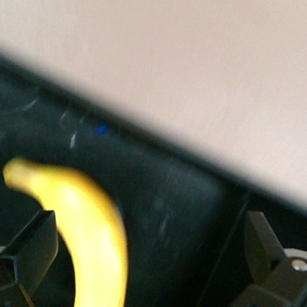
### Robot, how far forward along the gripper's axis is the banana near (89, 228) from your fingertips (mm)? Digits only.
62

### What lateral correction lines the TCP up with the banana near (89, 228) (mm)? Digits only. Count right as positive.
-48

